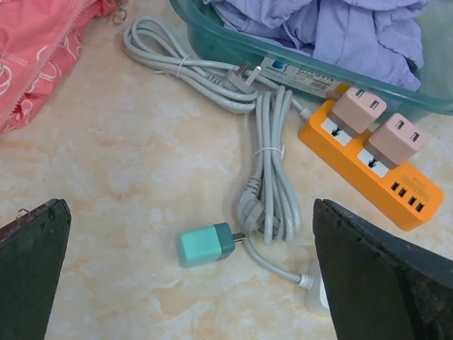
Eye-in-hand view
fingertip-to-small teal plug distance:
22.0 centimeters
